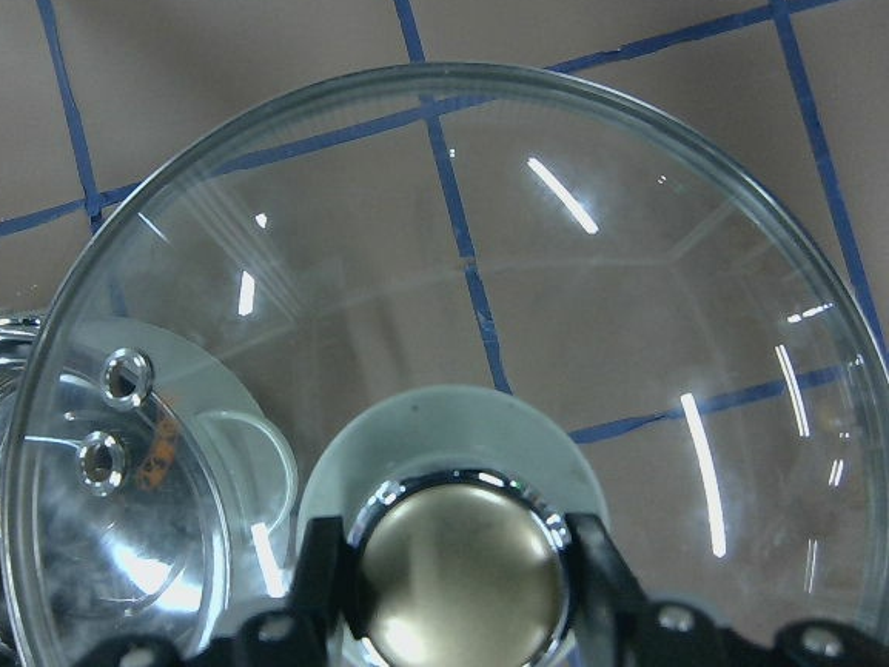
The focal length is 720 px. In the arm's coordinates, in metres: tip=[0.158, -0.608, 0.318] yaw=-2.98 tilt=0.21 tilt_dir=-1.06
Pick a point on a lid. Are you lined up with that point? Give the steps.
Lid: pixel (390, 231)
Going straight down, the gripper lands at: (451, 555)
Error right in the picture: about -0.039 m
Error up in the picture: about 0.128 m
Picture right, in the arm's axes = (cos(yaw), sin(yaw)) = (cos(-2.98), sin(-2.98)) = (-0.987, -0.161)
Picture up, in the arm's axes = (-sin(yaw), cos(yaw)) = (0.161, -0.987)
Move = error right * picture right + error up * picture up = -0.039 * (-0.987, -0.161) + 0.128 * (0.161, -0.987) = (0.059, -0.120) m
Target = tip + move = (0.158, -0.608) + (0.059, -0.120) = (0.217, -0.728) m
Distance to move = sqrt(0.059^2 + (-0.120)^2) = 0.134 m
Lined up (within 0.02 m)? 0.134 >= 0.02, so no
